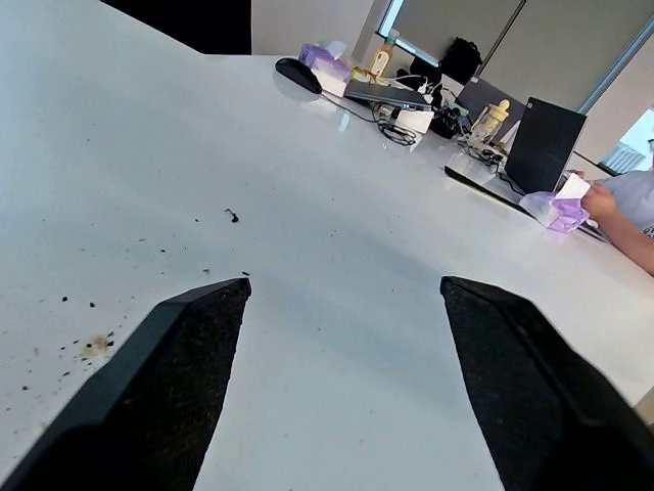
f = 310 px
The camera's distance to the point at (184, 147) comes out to 248 mm.
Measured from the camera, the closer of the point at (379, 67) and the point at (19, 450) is the point at (19, 450).
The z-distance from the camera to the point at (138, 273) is 146 mm.
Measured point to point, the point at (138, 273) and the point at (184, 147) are 144 mm apart.
